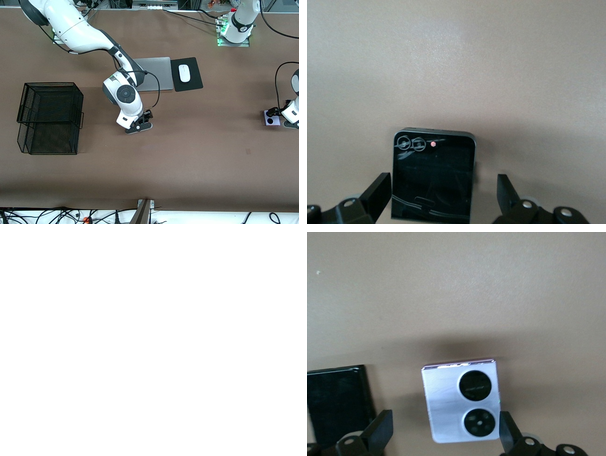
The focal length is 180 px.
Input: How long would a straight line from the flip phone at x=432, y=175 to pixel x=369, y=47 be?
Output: 13.0 centimetres
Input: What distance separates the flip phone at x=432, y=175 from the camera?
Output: 15.5 centimetres
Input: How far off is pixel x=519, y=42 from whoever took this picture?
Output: 15.8 centimetres
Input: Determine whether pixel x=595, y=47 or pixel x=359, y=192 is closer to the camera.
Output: pixel x=595, y=47
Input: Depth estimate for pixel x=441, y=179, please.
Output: 15.5 centimetres
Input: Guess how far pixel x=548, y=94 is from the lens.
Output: 16.0 centimetres
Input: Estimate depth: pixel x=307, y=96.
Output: 17.5 centimetres
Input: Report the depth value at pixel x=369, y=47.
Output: 16.7 centimetres
